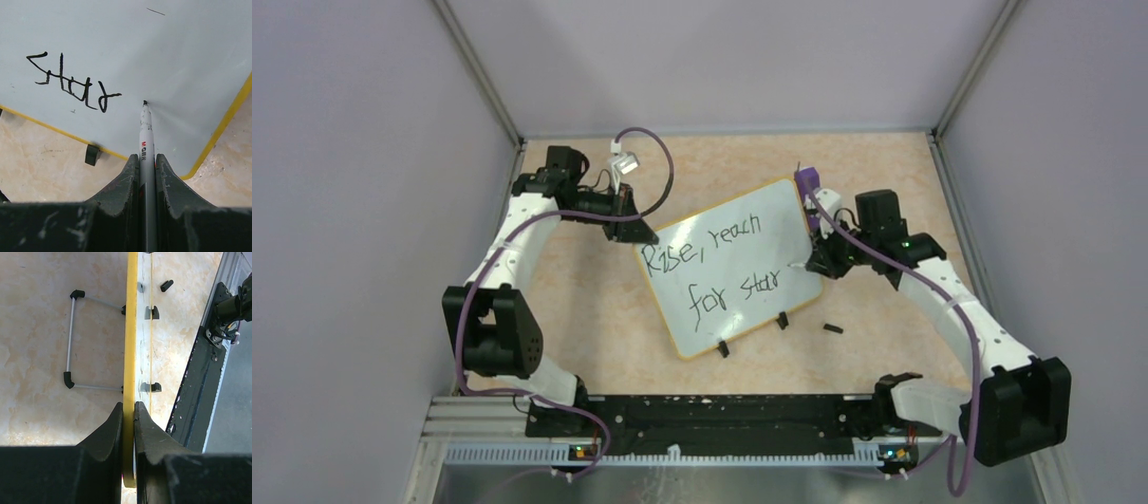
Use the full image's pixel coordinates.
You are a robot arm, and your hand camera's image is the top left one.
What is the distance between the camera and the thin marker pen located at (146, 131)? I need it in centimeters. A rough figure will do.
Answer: It's roughly 16 centimeters from the lens.
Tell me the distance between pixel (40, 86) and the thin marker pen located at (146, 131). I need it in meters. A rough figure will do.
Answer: It comes to 0.13 meters.
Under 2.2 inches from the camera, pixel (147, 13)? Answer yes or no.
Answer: No.
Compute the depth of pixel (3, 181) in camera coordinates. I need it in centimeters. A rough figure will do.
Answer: Somewhere near 34 centimeters.
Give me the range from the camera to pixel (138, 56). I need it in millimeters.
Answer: 157 millimeters, roughly.
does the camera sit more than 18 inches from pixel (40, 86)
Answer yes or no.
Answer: No.
